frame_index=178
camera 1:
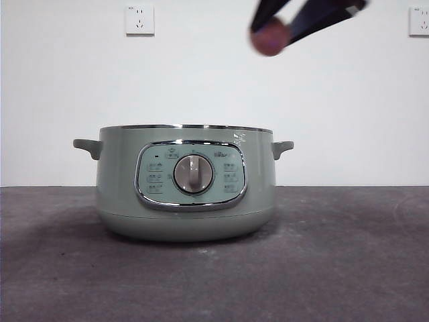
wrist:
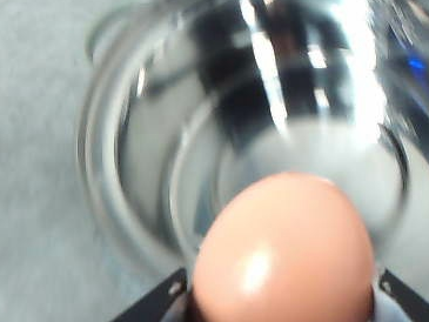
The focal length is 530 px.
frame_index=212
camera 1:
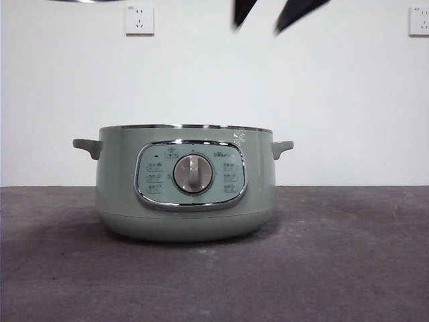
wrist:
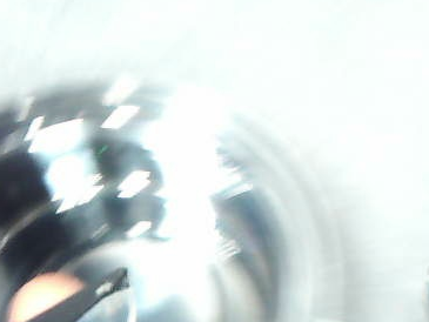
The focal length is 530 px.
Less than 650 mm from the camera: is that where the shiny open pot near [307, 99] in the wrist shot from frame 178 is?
yes

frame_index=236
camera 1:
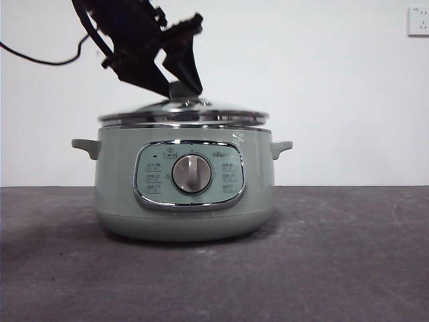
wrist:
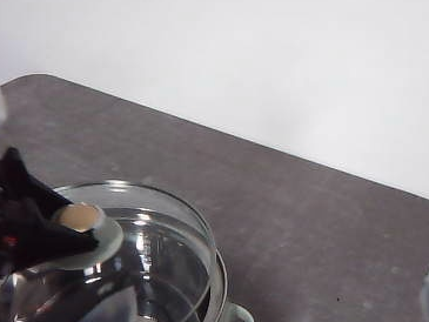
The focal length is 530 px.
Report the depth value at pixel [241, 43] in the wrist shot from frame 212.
534 mm

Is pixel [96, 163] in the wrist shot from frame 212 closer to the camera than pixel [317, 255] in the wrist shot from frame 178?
no

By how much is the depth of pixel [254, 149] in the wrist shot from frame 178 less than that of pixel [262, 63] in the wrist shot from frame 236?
488 mm

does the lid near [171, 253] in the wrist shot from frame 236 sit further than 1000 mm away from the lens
no

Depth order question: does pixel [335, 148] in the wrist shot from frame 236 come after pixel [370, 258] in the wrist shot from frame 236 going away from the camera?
yes

